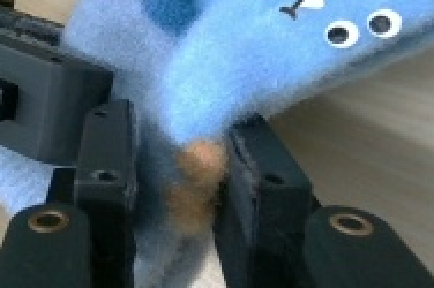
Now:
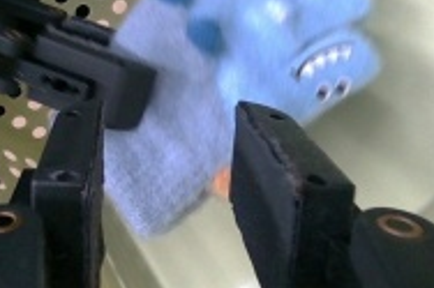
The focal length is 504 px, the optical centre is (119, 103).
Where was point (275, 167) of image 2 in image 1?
on the gripper
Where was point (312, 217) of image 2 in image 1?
on the gripper
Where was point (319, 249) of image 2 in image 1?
on the gripper
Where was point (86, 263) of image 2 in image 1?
on the gripper
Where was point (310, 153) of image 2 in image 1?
on the gripper
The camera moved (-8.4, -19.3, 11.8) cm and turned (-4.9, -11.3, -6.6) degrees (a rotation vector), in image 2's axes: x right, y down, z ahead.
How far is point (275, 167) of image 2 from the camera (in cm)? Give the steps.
Same point in image 1: it moves with the camera, so can't triangulate
Depth by eye ≈ 8.0 cm
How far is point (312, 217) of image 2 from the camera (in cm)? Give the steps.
Same point in image 1: it moves with the camera, so can't triangulate
Depth by eye ≈ 7.2 cm
